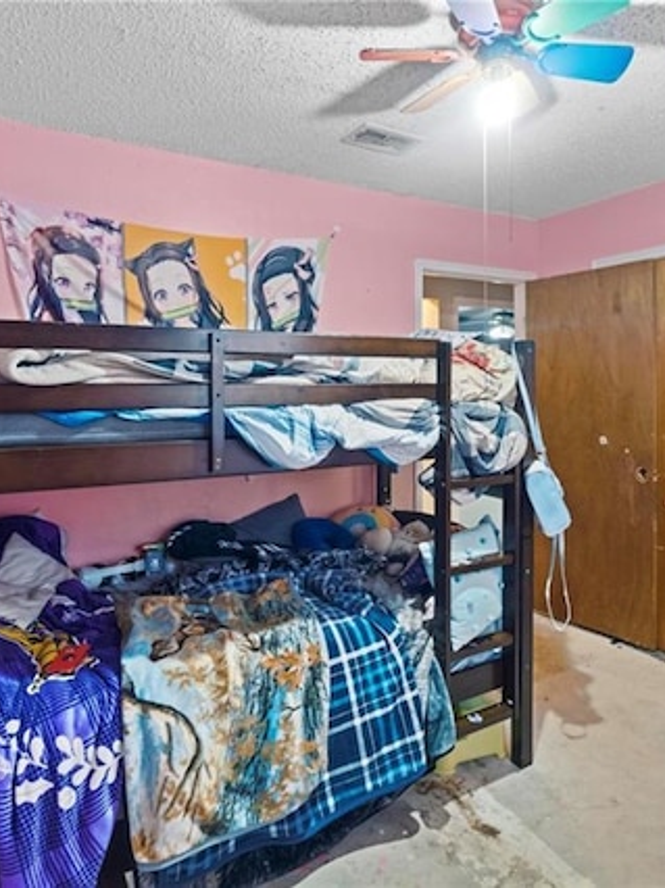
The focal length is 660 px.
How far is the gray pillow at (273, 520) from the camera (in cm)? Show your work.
Endpoints: (238, 539), (303, 507)
Actual size ≈ 31.6 cm
Size in pixels = sqrt((303 - 238)^2 + (539 - 507)^2) = 72 px
Distance = focal length * actual size / size in pixels = 660 * 31.6 / 72 = 289.7 cm
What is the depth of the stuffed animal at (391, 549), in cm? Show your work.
Endpoints: (380, 567), (425, 525)
Actual size ≈ 24.3 cm
Size in pixels = sqrt((425 - 380)^2 + (567 - 525)^2) = 62 px
Distance = focal length * actual size / size in pixels = 660 * 24.3 / 62 = 258.7 cm
